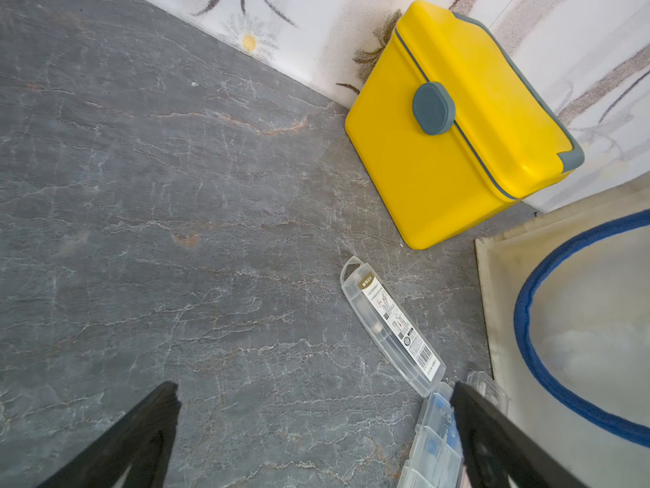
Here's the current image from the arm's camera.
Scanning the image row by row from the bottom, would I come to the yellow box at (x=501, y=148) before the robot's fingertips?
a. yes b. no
b.
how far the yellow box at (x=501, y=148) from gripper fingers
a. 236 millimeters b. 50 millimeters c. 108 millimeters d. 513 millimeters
a.
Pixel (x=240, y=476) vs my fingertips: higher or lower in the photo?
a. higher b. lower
b.
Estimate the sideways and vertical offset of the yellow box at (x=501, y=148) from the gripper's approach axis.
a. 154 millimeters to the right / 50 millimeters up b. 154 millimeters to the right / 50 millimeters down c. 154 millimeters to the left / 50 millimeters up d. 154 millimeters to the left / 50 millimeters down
a.
